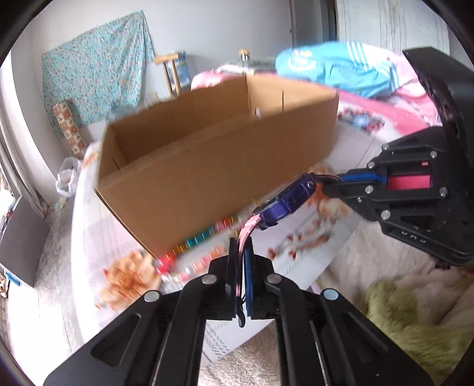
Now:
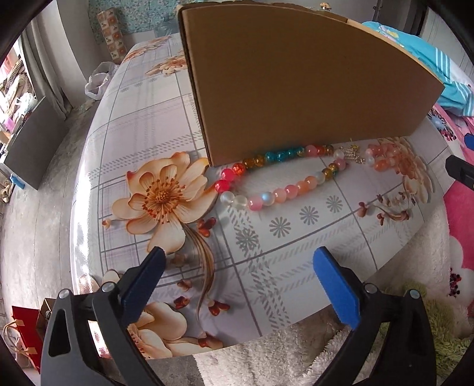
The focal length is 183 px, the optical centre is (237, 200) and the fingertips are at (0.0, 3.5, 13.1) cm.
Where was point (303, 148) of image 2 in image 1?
[213, 227]
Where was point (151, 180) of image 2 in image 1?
[120, 273]
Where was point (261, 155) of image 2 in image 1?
[183, 243]
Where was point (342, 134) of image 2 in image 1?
[246, 199]
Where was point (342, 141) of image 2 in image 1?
[245, 205]
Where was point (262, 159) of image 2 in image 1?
[183, 245]
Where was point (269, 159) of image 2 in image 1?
[188, 244]
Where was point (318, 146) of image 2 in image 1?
[225, 220]
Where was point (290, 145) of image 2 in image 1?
[203, 227]
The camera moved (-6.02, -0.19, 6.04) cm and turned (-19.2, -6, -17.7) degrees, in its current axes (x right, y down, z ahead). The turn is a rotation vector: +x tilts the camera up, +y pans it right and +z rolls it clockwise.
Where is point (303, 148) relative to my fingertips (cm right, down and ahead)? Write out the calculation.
Same point in image 1: (213, 227)
Lens distortion: too large to triangulate
Estimated depth: about 14.5 cm
Right of the camera: about 5.7 cm
Down from the camera: about -4.5 cm
From the fingertips = (right, down, depth) - fingertips = (5.7, -4.5, 14.5) - (0.0, 3.5, 13.1) = (5.7, -8.0, 1.4) cm
If I closed now, would that point be between the fingertips? no
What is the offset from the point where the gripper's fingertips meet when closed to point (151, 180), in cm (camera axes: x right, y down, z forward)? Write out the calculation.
Same point in image 1: (120, 273)
Lens distortion: too large to triangulate
Estimated depth: about 13.8 cm
Right of the camera: about -7.1 cm
Down from the camera: about -1.6 cm
From the fingertips = (right, down, depth) - fingertips = (-7.1, -1.6, 13.8) - (0.0, 3.5, 13.1) = (-7.1, -5.1, 0.7) cm
If I closed now, would that point be between the fingertips? no
